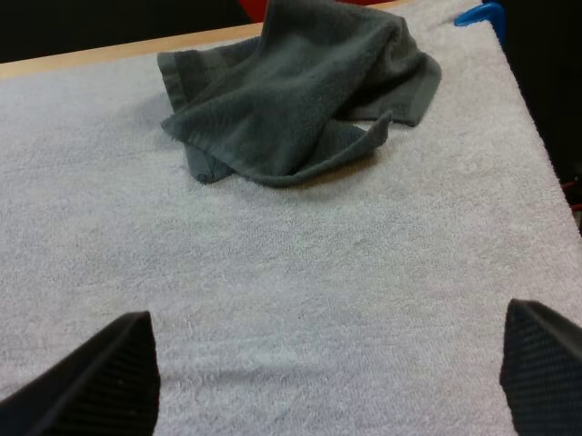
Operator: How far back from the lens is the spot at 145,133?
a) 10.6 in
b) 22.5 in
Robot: b
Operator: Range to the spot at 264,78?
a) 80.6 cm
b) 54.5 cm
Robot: b
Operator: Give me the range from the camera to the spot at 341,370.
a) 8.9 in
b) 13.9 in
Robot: b
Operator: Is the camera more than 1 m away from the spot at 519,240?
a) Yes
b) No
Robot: b
